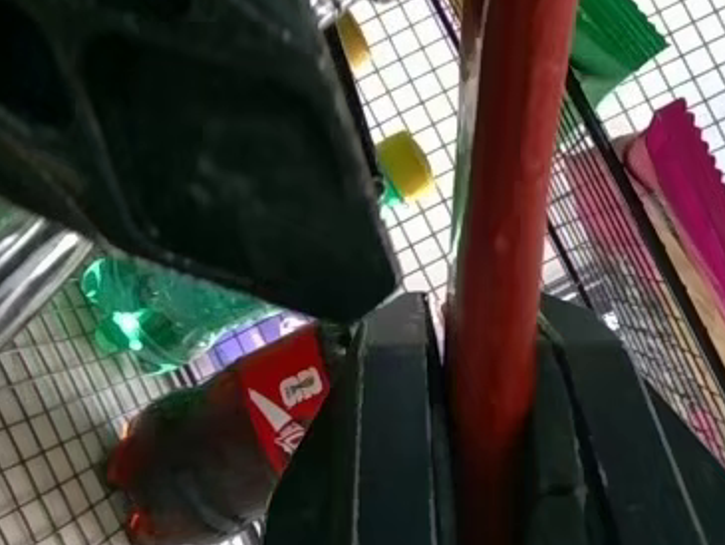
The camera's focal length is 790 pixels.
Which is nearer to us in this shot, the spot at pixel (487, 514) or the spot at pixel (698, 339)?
spot at pixel (487, 514)
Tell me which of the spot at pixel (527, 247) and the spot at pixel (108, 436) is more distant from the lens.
spot at pixel (108, 436)
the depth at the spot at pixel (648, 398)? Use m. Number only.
0.072
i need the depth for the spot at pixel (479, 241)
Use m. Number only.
0.067
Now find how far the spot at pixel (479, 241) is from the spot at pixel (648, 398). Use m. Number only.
0.023
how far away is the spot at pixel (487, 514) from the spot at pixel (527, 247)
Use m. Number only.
0.025
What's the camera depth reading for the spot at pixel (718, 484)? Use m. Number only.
0.066
